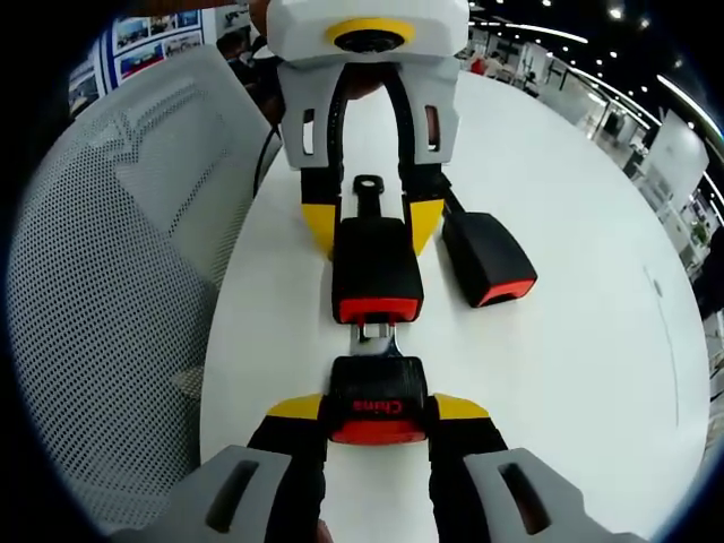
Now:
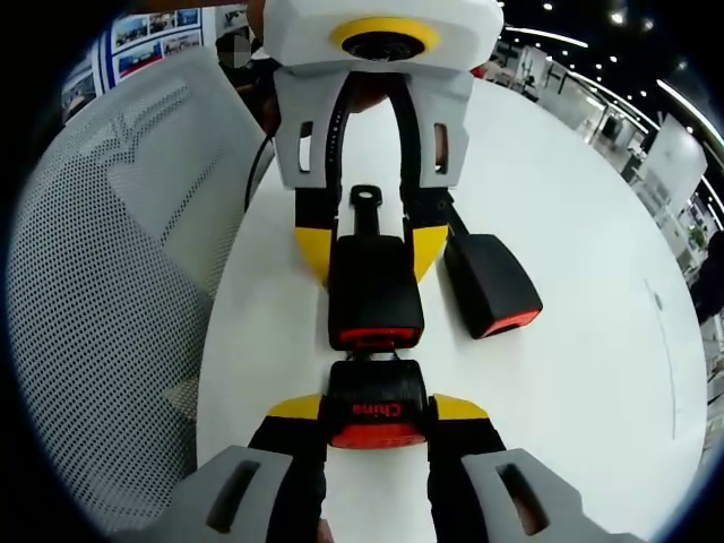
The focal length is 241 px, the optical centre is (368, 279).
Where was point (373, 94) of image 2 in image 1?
[369, 82]
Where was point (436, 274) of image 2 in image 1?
[434, 249]
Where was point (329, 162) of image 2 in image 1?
[331, 144]
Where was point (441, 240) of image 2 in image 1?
[438, 214]
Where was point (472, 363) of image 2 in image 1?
[472, 333]
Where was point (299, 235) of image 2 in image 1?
[305, 213]
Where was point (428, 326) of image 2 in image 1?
[427, 297]
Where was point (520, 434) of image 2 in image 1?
[525, 406]
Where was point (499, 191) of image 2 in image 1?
[495, 177]
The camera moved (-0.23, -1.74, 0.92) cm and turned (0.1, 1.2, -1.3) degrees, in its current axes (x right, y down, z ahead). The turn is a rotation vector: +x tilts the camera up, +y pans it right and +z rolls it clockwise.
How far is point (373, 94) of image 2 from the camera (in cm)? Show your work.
Same point in image 1: (369, 82)
Lens distortion: too large to triangulate
Depth by eye ≈ 10.8 cm
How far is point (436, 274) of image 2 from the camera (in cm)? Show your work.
Same point in image 1: (434, 249)
Lens distortion: small
Without the rotation = (434, 249) rotated by (-0.1, -1.2, 1.3) degrees = (429, 251)
Parallax in y = 251 − 274 = -23 px
Pixels from centre = 251 − 279 = -28 px
Depth = (focal length × move down − pixels from centre × move ahead) ÷ parallax = (241 × (-1.74) − (-28) × 0.92) ÷ (-23) = (-419.34 − (-25.76)) ÷ (-23) = -393.58 ÷ (-23) = 17.1 cm
